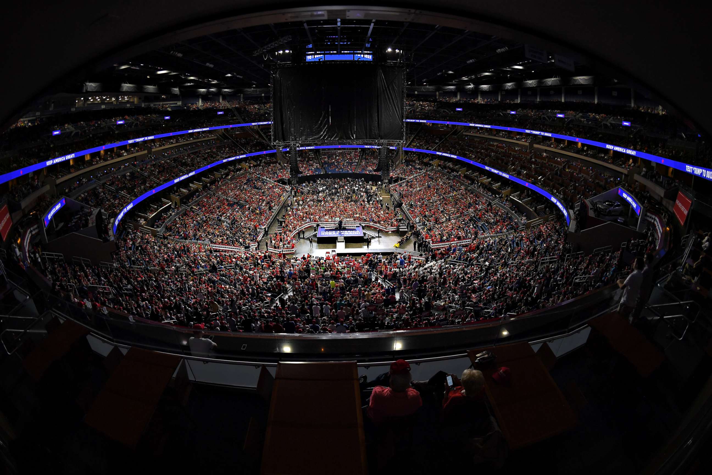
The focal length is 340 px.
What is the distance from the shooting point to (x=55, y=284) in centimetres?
890

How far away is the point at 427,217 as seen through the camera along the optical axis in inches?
1185

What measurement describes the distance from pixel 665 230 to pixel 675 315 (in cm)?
1012

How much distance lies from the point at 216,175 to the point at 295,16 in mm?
39743

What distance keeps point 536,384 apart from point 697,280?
19.0 ft

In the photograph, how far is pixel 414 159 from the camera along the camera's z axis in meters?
46.4

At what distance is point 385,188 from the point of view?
37.8 m

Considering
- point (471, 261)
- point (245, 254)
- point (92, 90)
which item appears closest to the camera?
point (471, 261)

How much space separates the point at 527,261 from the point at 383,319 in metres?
10.6

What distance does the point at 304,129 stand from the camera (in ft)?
56.5

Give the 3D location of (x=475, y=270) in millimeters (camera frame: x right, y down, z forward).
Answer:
(6118, 1665, 17422)

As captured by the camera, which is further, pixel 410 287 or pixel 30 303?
pixel 410 287

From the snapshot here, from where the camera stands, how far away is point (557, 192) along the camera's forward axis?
25.2 m

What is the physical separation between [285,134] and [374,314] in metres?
11.0

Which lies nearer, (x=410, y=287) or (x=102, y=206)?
(x=410, y=287)

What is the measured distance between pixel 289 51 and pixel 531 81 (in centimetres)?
2663

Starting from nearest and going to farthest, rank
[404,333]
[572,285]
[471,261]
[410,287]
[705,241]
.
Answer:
1. [404,333]
2. [705,241]
3. [572,285]
4. [410,287]
5. [471,261]

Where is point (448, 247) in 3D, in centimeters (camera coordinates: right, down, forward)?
(664, 74, 2434)

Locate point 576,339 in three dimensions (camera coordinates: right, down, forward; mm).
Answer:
(3065, 1421, 4730)

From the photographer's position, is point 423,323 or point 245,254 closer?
point 423,323

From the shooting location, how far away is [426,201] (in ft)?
109

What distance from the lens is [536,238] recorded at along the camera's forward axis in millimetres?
20406

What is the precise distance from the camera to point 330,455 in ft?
8.44
